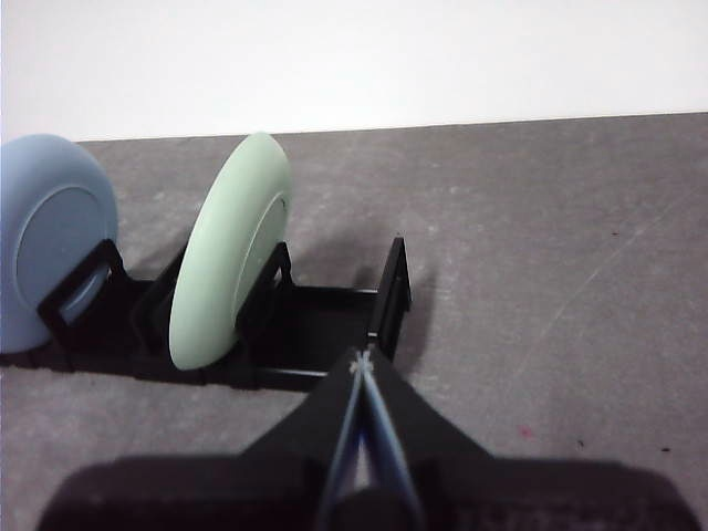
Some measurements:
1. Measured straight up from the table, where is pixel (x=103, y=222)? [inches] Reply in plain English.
It's 3.7in up.
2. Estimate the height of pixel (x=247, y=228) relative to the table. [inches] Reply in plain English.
It's 6.1in up.
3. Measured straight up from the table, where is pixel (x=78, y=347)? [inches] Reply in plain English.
Its height is 0.7in.
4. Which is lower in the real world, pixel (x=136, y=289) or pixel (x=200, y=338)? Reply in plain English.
It's pixel (x=136, y=289).
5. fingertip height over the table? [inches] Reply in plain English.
The drop is 9.1in.
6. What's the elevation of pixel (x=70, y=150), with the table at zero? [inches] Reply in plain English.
It's 6.8in up.
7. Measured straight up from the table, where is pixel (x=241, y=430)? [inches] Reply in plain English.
Its height is 0.0in.
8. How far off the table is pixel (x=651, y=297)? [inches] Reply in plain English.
Its height is 0.0in.
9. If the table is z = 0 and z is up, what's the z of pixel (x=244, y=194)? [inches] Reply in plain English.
Its height is 6.9in.
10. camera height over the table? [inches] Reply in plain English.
The camera is at 13.2in.
